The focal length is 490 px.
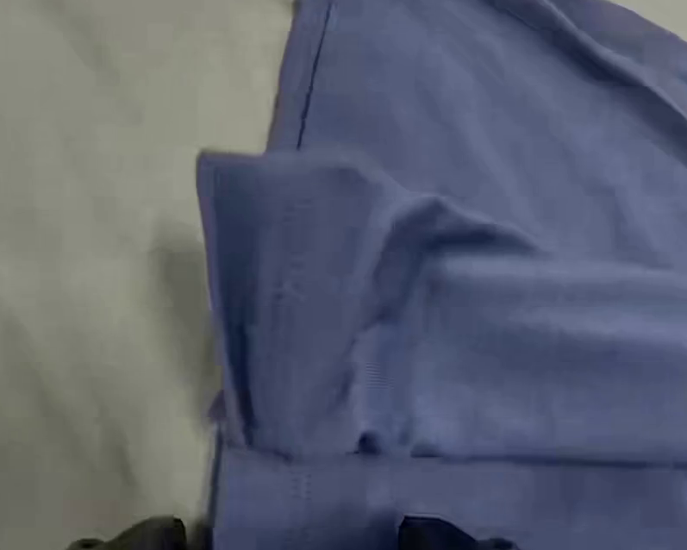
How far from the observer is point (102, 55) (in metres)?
0.133

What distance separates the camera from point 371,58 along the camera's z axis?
0.161 metres

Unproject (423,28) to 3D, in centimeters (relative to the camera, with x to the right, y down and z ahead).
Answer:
(3.3, -9.7, 17.8)

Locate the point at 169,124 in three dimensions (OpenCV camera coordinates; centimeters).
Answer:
(-4.8, -4.3, 12.7)

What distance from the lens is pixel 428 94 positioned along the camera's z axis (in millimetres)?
163

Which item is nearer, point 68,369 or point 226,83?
point 68,369

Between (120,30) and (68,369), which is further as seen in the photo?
(120,30)

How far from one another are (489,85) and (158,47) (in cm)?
11.8

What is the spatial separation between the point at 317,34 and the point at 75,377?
13.0 centimetres

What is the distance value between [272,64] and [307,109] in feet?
0.067

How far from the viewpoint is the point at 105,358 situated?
105 mm

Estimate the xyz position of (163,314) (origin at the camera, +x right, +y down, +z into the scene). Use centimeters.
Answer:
(-4.3, 0.9, 11.2)

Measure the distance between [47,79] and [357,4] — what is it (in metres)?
0.114

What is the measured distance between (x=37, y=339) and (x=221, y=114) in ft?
0.258

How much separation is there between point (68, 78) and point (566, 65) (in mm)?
194

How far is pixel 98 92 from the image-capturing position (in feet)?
0.417

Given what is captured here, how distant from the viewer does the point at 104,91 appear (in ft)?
0.419

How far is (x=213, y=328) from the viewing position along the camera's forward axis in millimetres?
114

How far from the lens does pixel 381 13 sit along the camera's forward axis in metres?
0.174

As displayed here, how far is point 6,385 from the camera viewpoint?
0.315ft
